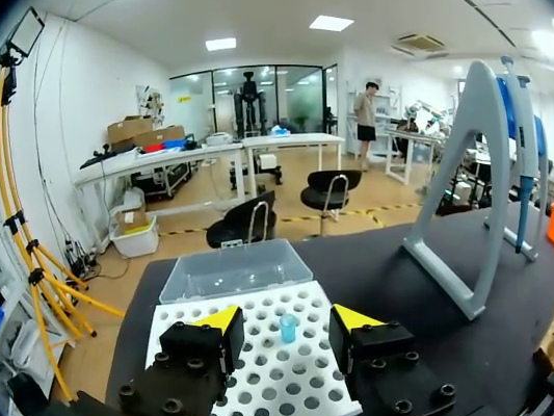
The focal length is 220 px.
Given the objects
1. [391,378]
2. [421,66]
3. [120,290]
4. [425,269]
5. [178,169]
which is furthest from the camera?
[421,66]

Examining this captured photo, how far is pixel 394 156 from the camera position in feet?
13.809

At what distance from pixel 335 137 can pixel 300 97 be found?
4223 mm

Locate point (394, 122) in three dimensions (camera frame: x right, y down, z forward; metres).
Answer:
(2.610, -1.992, 4.220)

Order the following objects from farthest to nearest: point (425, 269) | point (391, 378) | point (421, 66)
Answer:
point (421, 66), point (425, 269), point (391, 378)

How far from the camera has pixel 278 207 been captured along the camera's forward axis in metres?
2.331

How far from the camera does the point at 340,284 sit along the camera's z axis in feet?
0.787

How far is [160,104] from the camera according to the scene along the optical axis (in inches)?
156.51

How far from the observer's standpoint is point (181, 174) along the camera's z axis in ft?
10.399

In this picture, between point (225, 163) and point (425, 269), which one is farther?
point (225, 163)

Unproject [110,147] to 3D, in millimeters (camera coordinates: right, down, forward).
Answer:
(-2187, -848, 2224)

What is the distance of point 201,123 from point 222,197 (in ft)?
11.570

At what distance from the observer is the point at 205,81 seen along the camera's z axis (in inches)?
189.01

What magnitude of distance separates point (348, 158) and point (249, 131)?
92.12 inches

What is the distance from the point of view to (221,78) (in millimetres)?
4835

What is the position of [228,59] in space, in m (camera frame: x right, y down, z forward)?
(-1.254, -3.766, 4.575)

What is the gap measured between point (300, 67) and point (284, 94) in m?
0.900

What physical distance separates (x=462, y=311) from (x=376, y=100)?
4.946 metres

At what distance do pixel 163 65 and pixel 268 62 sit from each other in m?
2.609

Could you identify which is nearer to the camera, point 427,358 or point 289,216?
point 427,358

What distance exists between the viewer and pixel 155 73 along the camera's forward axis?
11.738ft

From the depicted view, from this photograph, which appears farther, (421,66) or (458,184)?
(421,66)

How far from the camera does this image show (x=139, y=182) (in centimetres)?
246.7
